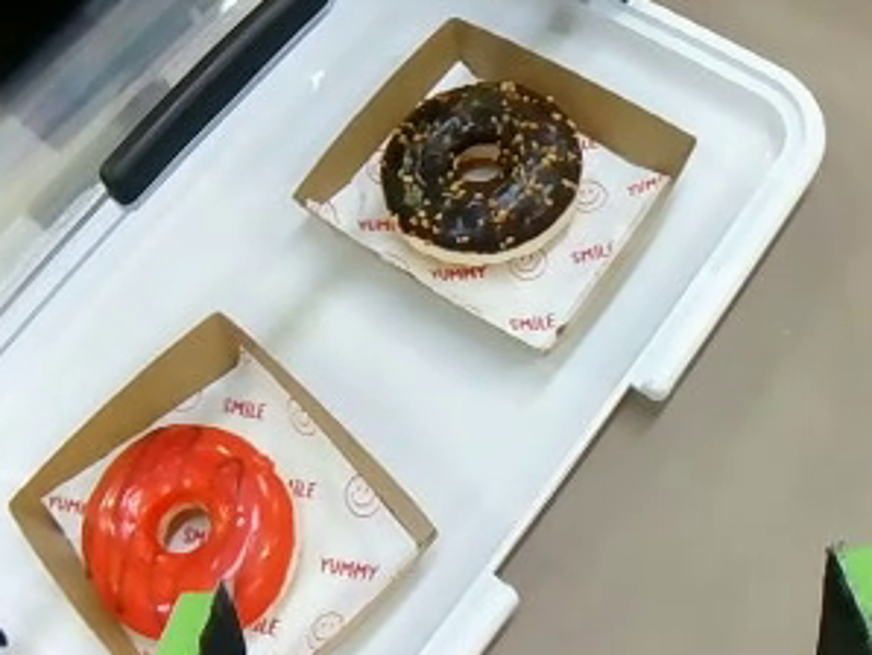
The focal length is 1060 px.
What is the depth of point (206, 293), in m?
0.492
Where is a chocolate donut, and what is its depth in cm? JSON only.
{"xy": [481, 168], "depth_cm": 48.6}
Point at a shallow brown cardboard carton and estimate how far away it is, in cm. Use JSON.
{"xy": [206, 355], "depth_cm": 45.6}
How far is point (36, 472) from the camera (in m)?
0.426
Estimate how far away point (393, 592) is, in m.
0.418
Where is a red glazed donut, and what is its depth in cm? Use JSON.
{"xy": [179, 472], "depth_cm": 42.0}
